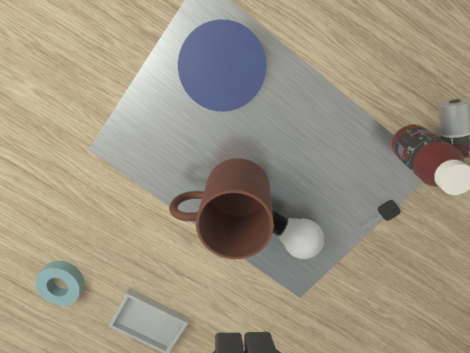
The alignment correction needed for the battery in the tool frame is 25.6 cm to the right and 9.9 cm up.
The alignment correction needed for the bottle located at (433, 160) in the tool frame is 20.2 cm to the right and 6.1 cm up.
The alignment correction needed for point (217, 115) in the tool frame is 0.3 cm to the left and 11.4 cm up.
